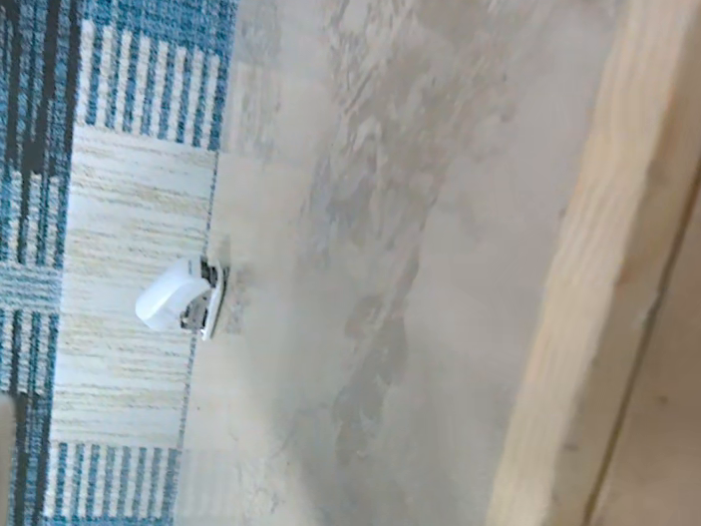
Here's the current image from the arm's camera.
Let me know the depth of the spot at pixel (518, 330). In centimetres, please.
13.7 centimetres

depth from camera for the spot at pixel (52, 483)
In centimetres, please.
58.2 centimetres

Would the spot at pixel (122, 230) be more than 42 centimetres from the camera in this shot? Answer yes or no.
yes

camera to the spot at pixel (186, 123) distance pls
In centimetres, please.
57.0 centimetres

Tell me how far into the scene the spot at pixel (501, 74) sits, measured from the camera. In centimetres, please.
15.8 centimetres

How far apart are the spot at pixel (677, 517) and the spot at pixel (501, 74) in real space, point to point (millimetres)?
102 millimetres

